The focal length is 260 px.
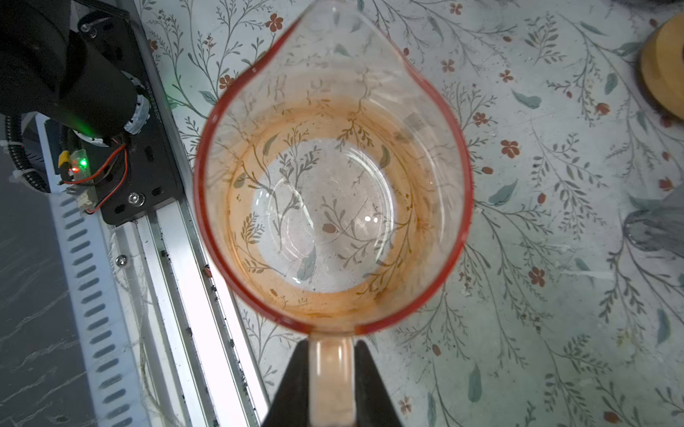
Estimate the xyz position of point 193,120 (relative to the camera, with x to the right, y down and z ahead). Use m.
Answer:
(-0.144, -0.085, 0.243)

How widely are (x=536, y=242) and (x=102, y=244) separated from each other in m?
0.375

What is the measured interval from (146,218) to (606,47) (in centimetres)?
45.7

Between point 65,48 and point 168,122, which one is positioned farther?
point 168,122

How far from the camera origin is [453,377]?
205mm

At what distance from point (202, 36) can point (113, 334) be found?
0.899 ft

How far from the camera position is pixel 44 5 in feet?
0.456

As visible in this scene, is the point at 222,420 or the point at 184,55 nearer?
the point at 222,420

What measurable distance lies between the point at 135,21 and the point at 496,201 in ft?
1.310

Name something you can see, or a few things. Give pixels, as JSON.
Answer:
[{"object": "orange jug", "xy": [256, 144]}]

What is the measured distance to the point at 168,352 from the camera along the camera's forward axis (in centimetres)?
20.8

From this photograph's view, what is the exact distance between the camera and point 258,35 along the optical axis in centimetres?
25.8

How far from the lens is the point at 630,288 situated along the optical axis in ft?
0.710

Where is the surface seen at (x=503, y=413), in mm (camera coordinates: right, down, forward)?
(121, 141, 201)

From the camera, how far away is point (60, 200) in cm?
22.9

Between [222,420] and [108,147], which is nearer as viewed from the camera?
[222,420]

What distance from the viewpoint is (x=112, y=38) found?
0.251 m

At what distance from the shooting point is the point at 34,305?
21.2 centimetres
